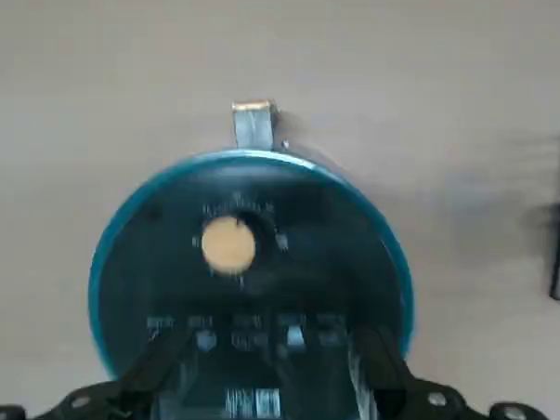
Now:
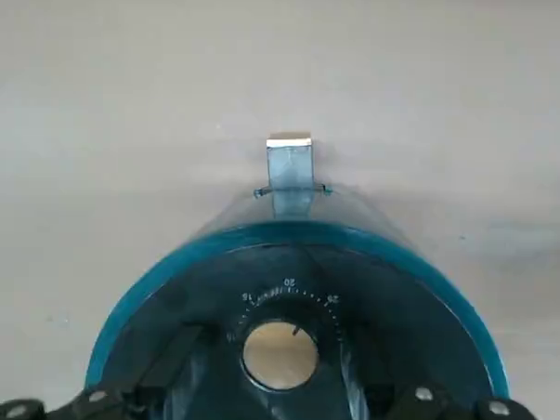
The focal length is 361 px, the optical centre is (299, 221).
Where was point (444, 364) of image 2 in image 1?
[356, 256]
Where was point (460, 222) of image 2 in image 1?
[416, 181]
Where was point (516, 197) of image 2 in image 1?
[465, 157]
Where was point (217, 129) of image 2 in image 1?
[198, 107]
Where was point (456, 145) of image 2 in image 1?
[409, 112]
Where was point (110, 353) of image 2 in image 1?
[106, 258]
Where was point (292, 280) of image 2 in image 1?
[238, 193]
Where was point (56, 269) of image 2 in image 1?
[61, 238]
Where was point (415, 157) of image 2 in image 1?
[373, 124]
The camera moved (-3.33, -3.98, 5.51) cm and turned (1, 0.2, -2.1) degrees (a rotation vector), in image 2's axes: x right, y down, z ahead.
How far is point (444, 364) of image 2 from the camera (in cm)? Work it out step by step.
In image 1: (356, 256)
Lens distortion: small
With the camera's turn undone = (356, 256) rotated by (-1, -0.2, 2.1) degrees = (353, 264)
Parallax in y = 264 - 364 = -100 px
Pixels from centre = 264 - 221 = 43 px
Depth = (focal length · move down - pixels from centre · move ahead) / parallax = (361 · (-3.98) - 43 · 5.51) / (-100) = (-1436.78 - 236.93) / (-100) = -1673.71 / (-100) = 16.7 cm
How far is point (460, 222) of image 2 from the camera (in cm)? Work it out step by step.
In image 1: (416, 181)
Lens distortion: small
With the camera's turn undone = (416, 181) rotated by (-1, -0.2, 2.1) degrees = (416, 192)
Parallax in x = 416 - 460 = -44 px
Pixels from centre = 416 - 299 = 117 px
Depth = (focal length · move right - pixels from centre · move ahead) / parallax = (361 · (-3.33) - 117 · 5.51) / (-44) = (-1202.13 - 644.67) / (-44) = -1846.8 / (-44) = 42.0 cm
